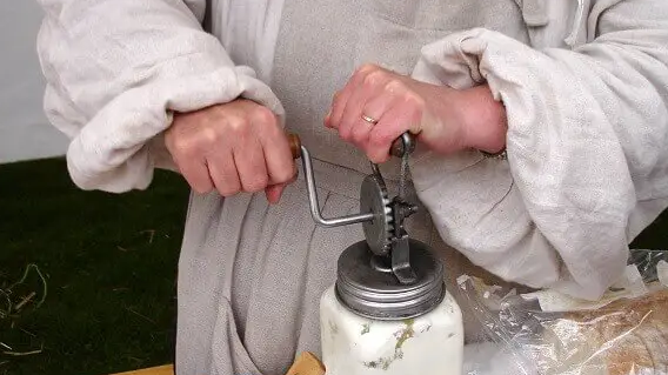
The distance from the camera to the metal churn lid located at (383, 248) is 102.4 cm.
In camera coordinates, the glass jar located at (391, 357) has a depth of 101.8 cm.
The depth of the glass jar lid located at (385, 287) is 101.1 cm.
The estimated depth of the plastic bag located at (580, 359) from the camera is 114.9 cm.
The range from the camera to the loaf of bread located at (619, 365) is 112.2 cm.
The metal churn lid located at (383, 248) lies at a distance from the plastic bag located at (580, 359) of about 24.6 cm.
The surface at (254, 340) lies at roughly 128.7 cm from the camera.
